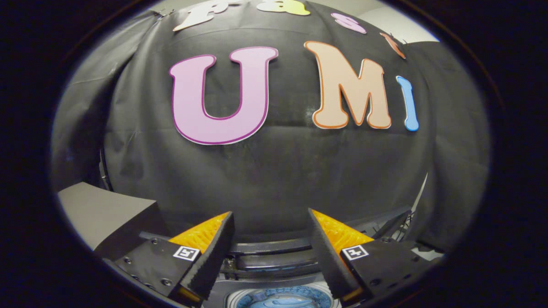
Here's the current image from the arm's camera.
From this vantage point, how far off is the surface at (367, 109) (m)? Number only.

0.362

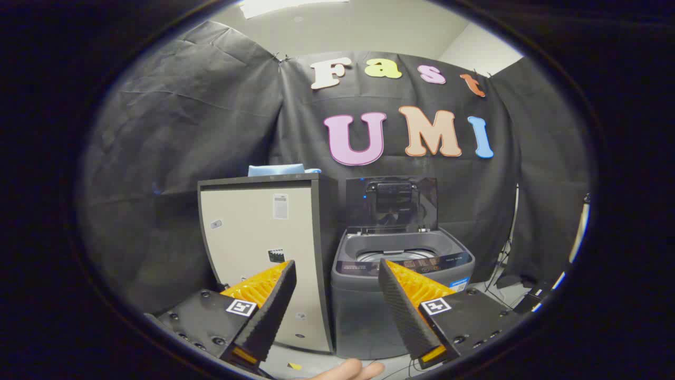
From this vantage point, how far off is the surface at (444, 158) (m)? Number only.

0.730

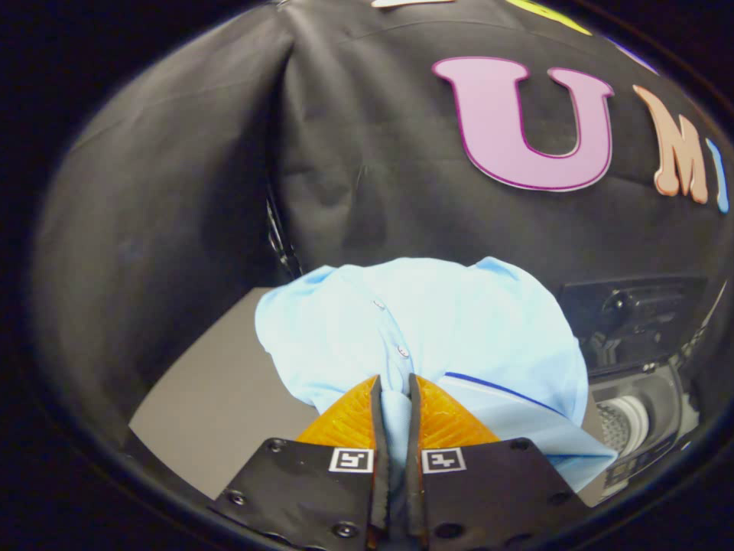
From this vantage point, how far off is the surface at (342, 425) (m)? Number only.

0.085

